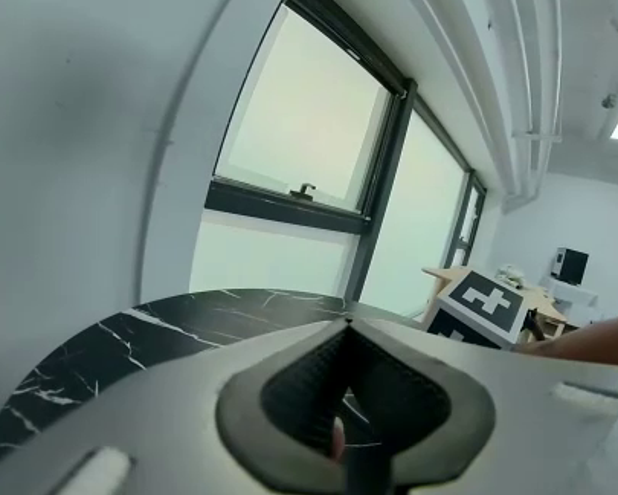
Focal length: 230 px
In camera coordinates, point x=475, y=219 has a depth of 2.78 m.
When point x=141, y=286 and point x=385, y=292 are compared by distance to the camera, the closer is point x=141, y=286.
The z-distance from the camera to point x=336, y=327 is 0.10 m.
